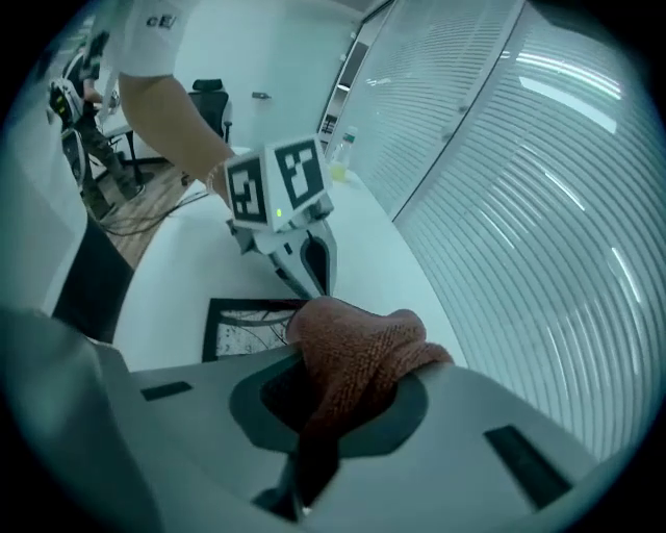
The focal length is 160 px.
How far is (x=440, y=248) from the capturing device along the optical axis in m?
0.370

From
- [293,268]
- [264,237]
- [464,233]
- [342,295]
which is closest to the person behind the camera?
[264,237]

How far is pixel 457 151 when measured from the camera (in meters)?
0.296

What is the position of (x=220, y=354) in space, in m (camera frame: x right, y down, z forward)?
(-0.129, 0.103, 0.140)

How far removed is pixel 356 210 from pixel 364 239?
5.29 inches

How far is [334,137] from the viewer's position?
105.2cm

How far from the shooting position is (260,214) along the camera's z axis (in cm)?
11.1

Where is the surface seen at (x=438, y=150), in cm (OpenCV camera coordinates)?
(29.7, -32.2, 33.8)

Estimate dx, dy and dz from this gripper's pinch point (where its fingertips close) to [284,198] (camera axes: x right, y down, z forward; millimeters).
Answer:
(-31, -103, 6)

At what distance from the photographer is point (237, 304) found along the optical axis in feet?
0.592

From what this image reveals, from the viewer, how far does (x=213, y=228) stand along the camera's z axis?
250 mm

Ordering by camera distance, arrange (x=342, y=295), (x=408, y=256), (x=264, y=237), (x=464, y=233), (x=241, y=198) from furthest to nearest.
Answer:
(x=408, y=256)
(x=464, y=233)
(x=342, y=295)
(x=264, y=237)
(x=241, y=198)

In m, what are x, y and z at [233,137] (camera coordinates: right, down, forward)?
(-1.262, -1.589, 1.458)

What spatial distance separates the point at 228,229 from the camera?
0.261 metres

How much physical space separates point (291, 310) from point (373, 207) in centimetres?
45.5

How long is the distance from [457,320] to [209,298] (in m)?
0.497

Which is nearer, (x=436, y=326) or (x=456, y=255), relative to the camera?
(x=436, y=326)

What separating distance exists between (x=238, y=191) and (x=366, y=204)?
0.476 m

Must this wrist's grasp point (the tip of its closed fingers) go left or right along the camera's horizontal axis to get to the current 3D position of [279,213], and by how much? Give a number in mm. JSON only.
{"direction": "left", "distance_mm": 34}

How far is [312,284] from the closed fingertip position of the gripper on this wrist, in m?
0.082

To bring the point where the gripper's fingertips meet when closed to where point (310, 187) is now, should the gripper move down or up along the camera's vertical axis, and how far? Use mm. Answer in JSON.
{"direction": "up", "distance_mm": 123}

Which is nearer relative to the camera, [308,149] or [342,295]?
[308,149]

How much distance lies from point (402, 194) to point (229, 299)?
1.826 feet

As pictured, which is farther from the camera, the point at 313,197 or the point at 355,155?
the point at 355,155

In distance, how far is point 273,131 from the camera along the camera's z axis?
1.508 m

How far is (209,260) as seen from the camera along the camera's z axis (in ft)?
0.696

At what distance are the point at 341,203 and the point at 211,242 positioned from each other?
36.3 cm
